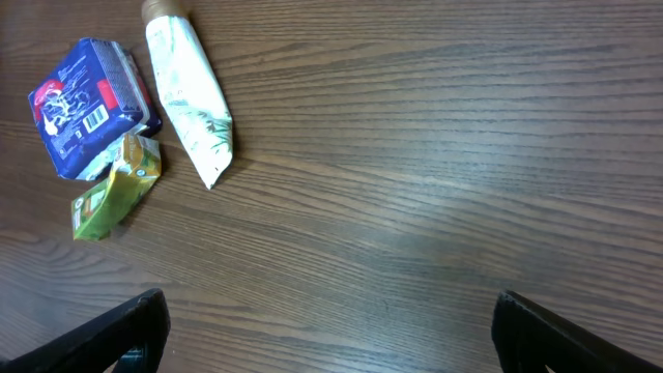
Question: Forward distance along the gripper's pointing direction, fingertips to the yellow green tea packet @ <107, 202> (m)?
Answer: 0.253 m

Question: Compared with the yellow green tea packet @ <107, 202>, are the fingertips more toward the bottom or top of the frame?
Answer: bottom

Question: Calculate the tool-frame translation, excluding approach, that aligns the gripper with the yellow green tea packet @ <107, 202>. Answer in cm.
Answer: left by 24.6 cm, down by 9.9 cm

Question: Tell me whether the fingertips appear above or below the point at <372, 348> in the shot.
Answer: above

